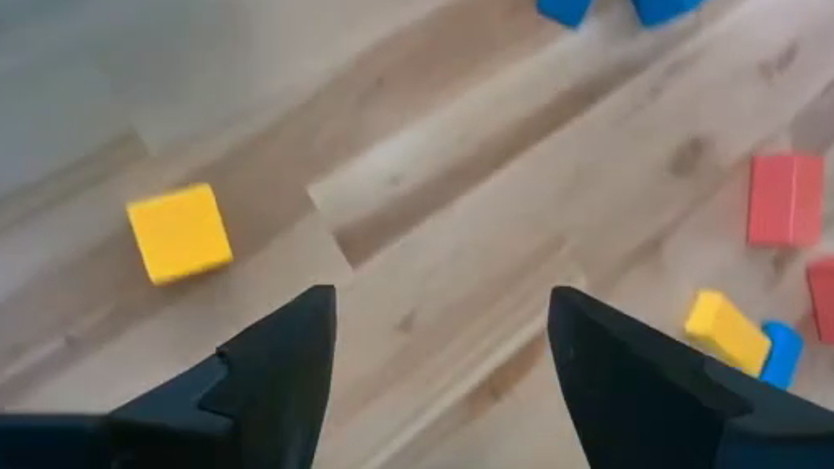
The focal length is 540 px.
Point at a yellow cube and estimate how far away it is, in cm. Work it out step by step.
Pixel: (178, 232)
Opposite edges: (138, 246), (223, 220)
Size in pixels = sqrt((223 - 138)**2 + (246 - 220)**2) = 89 px
Real size ~ 3.1 cm
Depth = focal length * real size / size in pixels = 540 * 3.1 / 89 = 18.8 cm
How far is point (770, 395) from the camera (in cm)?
6.5
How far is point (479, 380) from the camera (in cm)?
28.6
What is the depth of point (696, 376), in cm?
7.0
